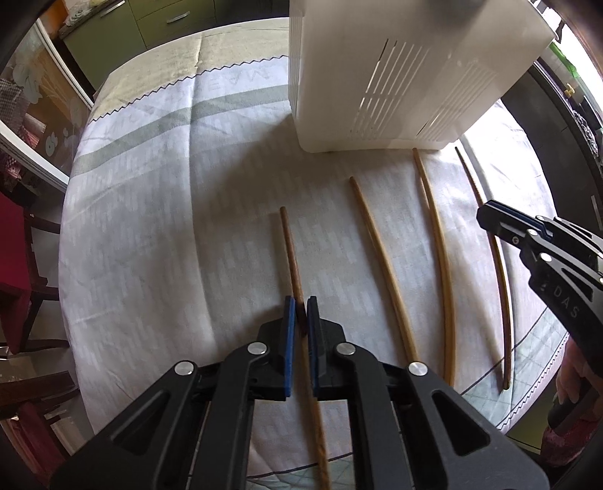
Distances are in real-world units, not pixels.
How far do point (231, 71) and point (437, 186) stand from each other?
0.700 feet

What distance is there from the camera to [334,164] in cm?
15.2

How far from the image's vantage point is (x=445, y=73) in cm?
7.5

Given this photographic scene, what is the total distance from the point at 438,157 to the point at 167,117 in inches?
9.31

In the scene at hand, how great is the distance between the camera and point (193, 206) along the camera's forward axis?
5.49 inches

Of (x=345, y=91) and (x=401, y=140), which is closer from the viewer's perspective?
(x=345, y=91)

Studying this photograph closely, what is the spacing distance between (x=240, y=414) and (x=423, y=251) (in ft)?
0.47

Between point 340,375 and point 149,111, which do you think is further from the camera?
point 149,111

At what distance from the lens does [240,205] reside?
0.464ft

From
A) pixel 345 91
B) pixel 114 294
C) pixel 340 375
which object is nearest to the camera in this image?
pixel 340 375

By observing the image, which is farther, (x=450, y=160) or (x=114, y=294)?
(x=450, y=160)

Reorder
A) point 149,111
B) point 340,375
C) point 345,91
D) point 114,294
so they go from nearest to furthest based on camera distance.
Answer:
point 340,375
point 345,91
point 114,294
point 149,111

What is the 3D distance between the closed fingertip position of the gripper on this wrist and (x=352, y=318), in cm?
3.3

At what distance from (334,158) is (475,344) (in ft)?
0.59

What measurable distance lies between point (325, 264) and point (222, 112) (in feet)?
0.47

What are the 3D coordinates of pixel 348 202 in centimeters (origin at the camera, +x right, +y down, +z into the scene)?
(3.2, -2.9, 14.7)

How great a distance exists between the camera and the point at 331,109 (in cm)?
10.8

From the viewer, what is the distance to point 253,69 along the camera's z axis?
171 millimetres

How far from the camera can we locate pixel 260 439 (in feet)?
0.36

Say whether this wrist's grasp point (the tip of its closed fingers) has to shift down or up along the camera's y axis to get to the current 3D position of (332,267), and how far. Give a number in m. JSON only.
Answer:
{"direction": "up", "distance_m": 0.023}

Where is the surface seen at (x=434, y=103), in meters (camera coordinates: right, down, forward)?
(0.080, -0.085, 0.101)

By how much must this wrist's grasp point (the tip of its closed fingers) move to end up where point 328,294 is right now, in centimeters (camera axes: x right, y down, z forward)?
(1.7, -0.7, 0.3)

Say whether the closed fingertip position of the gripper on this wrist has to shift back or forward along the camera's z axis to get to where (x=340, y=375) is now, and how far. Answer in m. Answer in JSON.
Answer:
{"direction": "back", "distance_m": 0.062}

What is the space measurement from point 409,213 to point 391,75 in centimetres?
9.5

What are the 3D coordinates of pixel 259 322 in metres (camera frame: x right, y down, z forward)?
(-0.023, 0.043, 0.128)

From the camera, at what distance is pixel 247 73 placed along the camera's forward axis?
0.17 m

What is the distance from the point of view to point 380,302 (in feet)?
0.44
